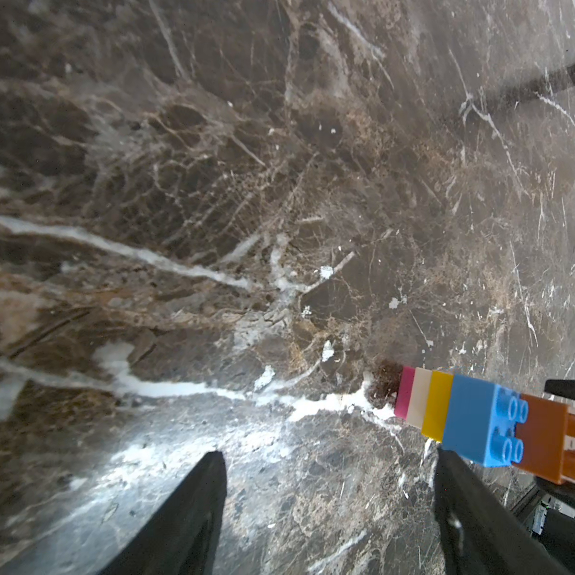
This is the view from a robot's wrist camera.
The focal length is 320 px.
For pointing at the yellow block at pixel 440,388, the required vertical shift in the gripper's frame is down.
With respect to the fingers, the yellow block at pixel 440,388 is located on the right.
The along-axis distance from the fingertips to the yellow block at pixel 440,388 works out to 6.5 cm.
